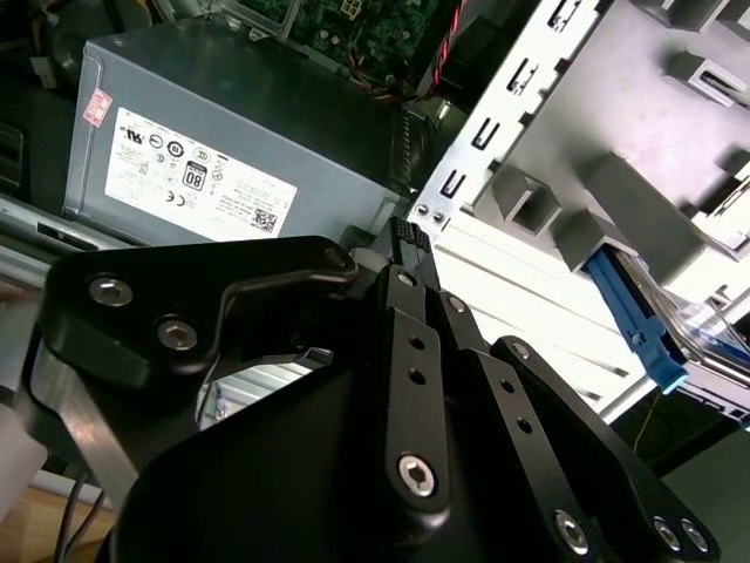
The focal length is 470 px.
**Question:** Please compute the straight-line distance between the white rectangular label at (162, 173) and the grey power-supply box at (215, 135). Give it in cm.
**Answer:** ~3.1 cm

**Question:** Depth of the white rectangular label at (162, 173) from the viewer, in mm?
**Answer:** It's about 199 mm away.

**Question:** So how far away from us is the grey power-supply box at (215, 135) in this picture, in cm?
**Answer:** Roughly 18.9 cm from the viewpoint.

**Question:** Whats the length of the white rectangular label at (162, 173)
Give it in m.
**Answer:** 0.077 m or so.

